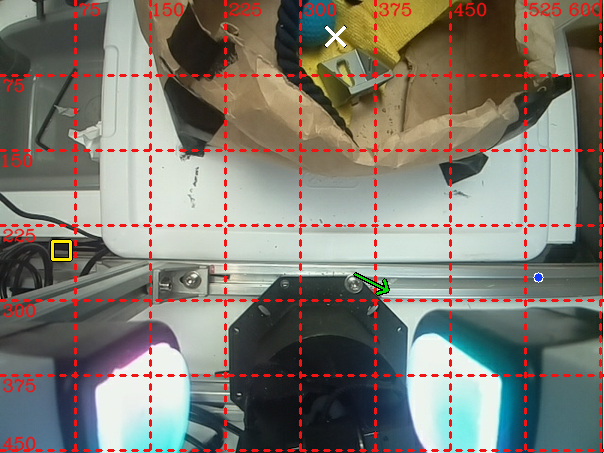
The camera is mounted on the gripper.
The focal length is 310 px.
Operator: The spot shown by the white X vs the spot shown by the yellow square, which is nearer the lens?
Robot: The spot shown by the white X.
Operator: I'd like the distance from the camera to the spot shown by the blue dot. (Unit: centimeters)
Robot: 26.3 centimetres.
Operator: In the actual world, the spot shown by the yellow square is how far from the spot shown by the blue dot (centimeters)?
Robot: 44.0 centimetres.
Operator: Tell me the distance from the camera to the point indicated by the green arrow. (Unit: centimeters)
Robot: 26.3 centimetres.
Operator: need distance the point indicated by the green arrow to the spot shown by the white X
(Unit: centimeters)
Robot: 21.2 centimetres.
